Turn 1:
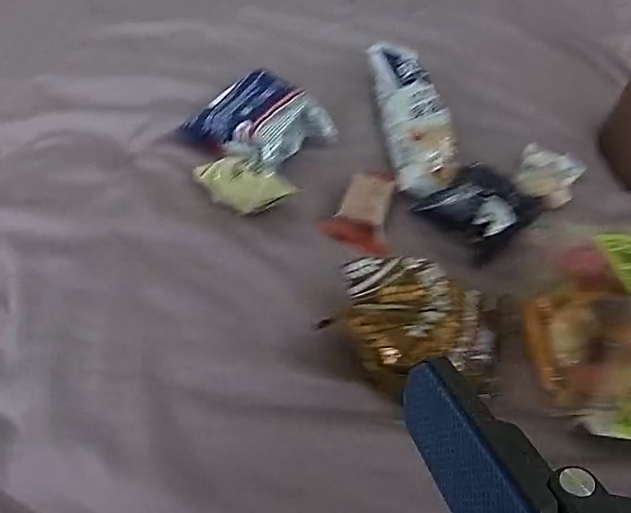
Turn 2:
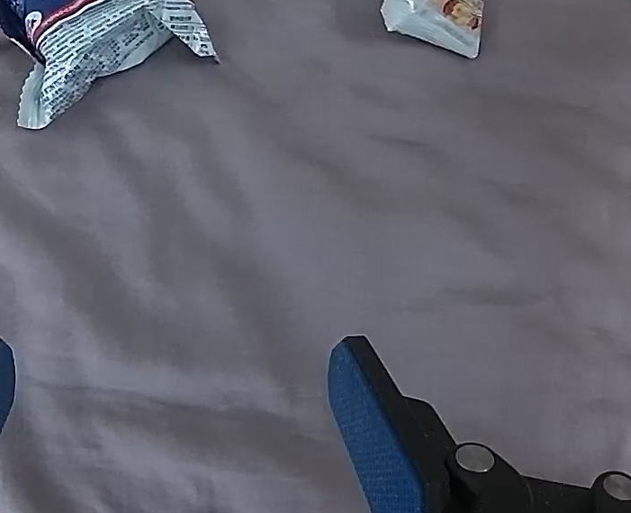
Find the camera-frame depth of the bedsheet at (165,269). It's about 17.9 centimetres away.
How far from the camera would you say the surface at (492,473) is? Depth: 8.2 centimetres.
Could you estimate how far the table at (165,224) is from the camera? 18.0 centimetres or so.
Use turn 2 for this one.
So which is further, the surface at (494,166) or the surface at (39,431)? The surface at (494,166) is deeper.
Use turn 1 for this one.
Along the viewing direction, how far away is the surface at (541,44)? The surface at (541,44) sits about 54.6 centimetres away.
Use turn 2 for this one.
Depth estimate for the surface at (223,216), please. 18.4 centimetres or so.
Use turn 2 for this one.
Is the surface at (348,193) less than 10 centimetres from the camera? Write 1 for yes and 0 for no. 0
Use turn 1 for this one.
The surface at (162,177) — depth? The camera is 36.3 centimetres from the surface at (162,177).
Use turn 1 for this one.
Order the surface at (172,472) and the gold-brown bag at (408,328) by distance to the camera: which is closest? The surface at (172,472) is closest.
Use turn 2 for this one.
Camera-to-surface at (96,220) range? Roughly 17.7 centimetres.
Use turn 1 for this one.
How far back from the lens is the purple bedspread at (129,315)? About 29.0 centimetres from the camera.
